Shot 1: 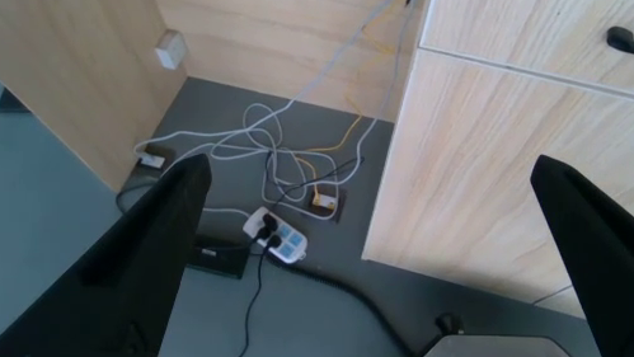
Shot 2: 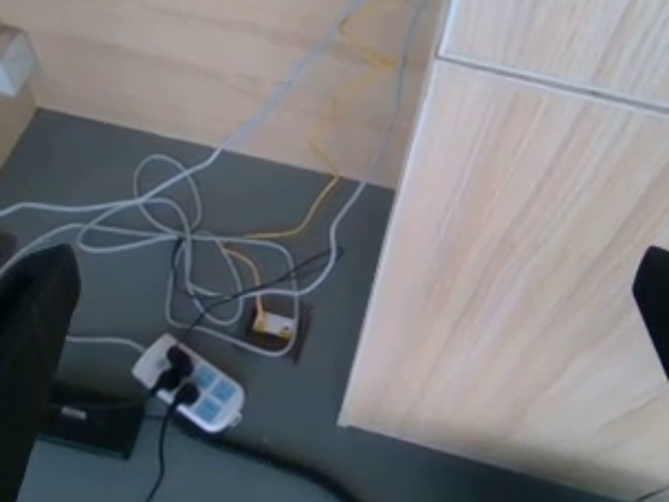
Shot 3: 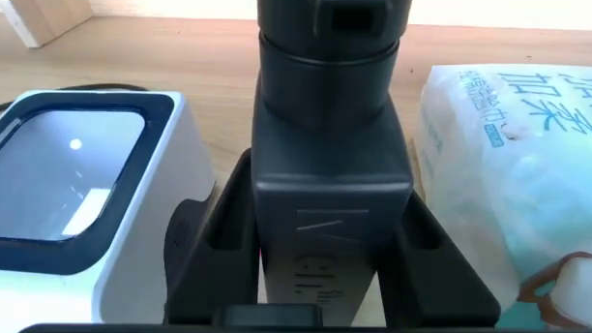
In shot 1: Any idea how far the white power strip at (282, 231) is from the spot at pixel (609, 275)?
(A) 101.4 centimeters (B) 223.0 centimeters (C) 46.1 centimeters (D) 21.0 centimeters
A
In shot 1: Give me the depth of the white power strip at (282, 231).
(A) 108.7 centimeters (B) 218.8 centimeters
A
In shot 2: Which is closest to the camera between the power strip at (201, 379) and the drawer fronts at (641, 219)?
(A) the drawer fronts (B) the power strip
A
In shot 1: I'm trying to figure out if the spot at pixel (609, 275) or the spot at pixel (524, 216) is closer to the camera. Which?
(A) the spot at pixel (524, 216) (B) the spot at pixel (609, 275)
B
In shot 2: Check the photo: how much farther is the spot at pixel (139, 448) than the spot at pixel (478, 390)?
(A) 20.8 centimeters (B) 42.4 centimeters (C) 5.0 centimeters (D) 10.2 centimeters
A
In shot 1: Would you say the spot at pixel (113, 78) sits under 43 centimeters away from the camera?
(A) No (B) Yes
A
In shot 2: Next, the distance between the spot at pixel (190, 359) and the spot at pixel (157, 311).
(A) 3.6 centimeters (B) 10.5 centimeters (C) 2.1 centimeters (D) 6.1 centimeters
B
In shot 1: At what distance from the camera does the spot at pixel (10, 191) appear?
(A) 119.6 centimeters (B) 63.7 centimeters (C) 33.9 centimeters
A
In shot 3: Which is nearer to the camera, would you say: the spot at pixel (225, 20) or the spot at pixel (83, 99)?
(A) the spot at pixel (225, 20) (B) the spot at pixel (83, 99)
B
